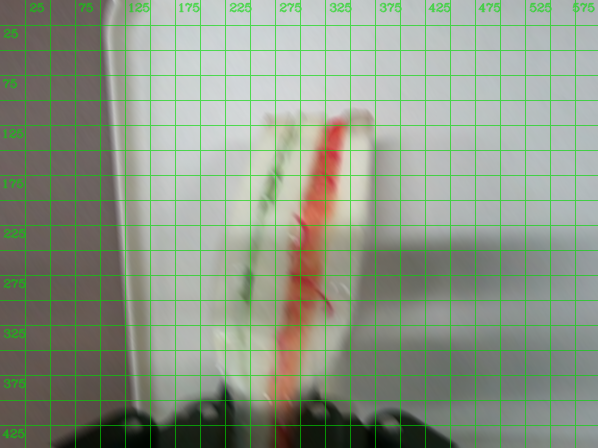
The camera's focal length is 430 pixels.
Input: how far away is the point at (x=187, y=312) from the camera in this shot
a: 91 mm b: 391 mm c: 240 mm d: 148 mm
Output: c: 240 mm
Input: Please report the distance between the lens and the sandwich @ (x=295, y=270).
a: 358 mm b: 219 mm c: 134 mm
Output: c: 134 mm
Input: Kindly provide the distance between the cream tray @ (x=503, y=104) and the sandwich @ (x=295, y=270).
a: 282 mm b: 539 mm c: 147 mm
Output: c: 147 mm
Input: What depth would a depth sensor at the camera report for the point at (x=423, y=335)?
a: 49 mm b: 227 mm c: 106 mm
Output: b: 227 mm
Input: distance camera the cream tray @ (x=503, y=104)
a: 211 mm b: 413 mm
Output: a: 211 mm
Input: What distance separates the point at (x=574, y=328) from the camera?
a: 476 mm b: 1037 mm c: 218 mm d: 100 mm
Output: c: 218 mm
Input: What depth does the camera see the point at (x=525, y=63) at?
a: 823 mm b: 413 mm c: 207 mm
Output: c: 207 mm
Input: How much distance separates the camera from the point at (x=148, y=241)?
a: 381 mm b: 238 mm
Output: b: 238 mm
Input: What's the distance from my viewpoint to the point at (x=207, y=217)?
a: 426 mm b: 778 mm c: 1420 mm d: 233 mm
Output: d: 233 mm
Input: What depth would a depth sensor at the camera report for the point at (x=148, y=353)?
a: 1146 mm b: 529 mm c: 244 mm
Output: c: 244 mm
